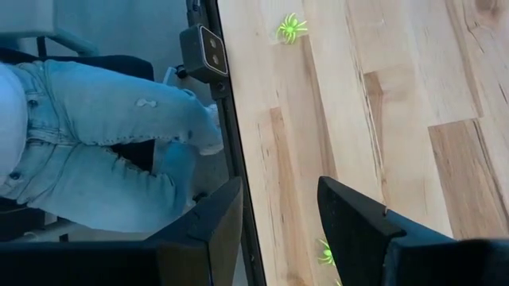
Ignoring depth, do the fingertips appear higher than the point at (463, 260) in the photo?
Yes.
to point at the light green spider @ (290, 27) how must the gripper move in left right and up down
The move is 2.3 cm to the right and 7.4 cm up.
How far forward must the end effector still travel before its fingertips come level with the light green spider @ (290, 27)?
Still 20.9 cm.
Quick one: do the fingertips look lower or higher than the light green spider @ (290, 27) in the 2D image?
In the 2D image, the fingertips appear lower than the light green spider @ (290, 27).
